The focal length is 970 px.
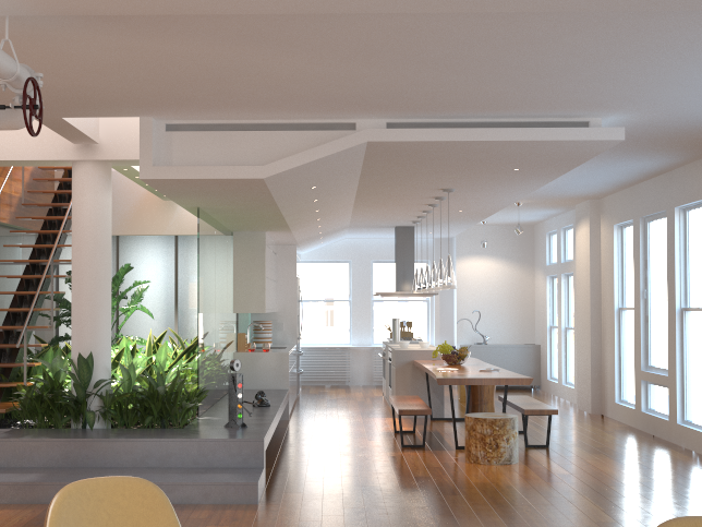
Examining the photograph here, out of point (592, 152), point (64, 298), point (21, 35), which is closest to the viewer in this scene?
point (21, 35)

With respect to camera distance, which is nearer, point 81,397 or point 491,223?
point 81,397

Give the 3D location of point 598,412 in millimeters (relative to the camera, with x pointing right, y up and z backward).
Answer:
(3116, -1881, -12260)

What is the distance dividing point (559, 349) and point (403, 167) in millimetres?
7183

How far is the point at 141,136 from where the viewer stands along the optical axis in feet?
22.3

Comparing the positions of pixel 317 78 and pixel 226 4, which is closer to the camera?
pixel 226 4

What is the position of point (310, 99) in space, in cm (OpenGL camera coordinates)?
(-27, 106, -630)

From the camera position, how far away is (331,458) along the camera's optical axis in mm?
8628

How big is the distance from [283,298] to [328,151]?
7.43 meters

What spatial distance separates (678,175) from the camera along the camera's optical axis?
959 centimetres

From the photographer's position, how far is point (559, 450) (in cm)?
920

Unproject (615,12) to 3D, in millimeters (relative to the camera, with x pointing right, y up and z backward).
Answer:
(1208, 1147, -4503)

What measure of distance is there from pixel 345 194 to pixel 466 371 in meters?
2.16

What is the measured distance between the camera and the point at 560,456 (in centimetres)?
880

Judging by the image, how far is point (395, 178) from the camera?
883 cm

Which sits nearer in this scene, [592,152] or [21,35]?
[21,35]

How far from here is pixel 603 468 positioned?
816 centimetres

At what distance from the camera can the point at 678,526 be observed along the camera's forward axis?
2.90 m

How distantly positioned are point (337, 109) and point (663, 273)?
5.07 meters

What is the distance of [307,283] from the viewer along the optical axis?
16.9 metres

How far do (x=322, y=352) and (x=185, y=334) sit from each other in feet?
15.6

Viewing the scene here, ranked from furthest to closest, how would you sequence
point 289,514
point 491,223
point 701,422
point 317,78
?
point 491,223
point 701,422
point 289,514
point 317,78

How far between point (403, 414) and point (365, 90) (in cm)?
402
